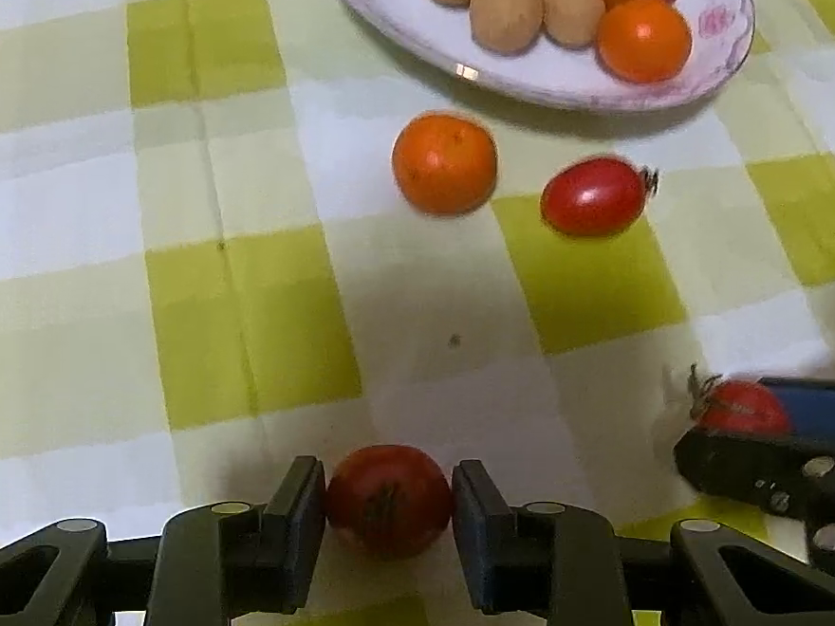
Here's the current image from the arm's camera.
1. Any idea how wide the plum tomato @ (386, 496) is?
roughly 0.027m
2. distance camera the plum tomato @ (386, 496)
roughly 0.146m
